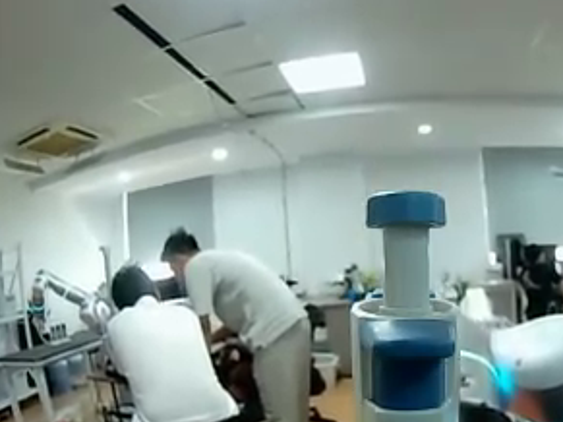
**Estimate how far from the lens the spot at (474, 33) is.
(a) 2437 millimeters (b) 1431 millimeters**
(a) 2437 millimeters

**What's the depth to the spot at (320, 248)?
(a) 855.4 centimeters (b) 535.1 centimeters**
(b) 535.1 centimeters

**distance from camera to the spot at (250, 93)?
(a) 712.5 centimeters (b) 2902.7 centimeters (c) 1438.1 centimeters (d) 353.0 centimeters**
(d) 353.0 centimeters

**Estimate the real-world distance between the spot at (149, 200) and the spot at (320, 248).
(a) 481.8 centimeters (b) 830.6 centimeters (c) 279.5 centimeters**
(c) 279.5 centimeters

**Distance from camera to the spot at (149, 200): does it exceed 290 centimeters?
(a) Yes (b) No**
(a) Yes

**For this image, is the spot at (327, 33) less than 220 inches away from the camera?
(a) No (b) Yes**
(b) Yes

